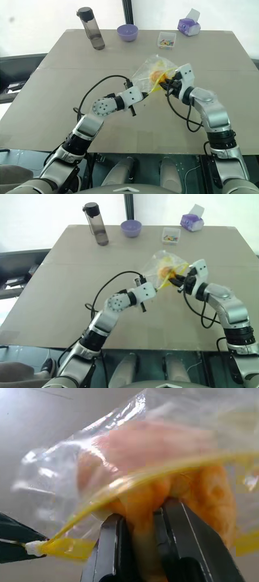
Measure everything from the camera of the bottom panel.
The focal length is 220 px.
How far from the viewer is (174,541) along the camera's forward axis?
6.5cm

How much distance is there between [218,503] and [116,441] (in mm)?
52

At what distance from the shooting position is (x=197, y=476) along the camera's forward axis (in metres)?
0.09

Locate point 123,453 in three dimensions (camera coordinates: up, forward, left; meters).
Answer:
(0.013, 0.094, 0.003)

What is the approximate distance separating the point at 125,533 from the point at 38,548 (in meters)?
0.05

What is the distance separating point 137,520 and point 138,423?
54 millimetres

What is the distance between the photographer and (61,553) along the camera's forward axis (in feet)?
0.34

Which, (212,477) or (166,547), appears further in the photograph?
(212,477)

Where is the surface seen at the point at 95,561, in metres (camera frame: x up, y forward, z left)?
(-0.024, 0.067, 0.010)

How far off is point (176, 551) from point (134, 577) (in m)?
0.02

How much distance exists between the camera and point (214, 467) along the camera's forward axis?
96mm

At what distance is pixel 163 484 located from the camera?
8.3 centimetres

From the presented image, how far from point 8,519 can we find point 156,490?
87 millimetres

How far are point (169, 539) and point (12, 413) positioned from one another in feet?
1.10

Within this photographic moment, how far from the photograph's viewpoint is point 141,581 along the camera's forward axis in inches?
3.10

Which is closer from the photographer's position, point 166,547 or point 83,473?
point 166,547

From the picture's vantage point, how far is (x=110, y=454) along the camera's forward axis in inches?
3.75

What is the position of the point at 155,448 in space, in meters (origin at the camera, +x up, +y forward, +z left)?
(0.015, 0.094, -0.011)

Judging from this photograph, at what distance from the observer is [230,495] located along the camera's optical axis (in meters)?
0.10

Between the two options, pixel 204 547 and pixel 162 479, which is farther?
pixel 162 479

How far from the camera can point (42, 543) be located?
0.356 feet
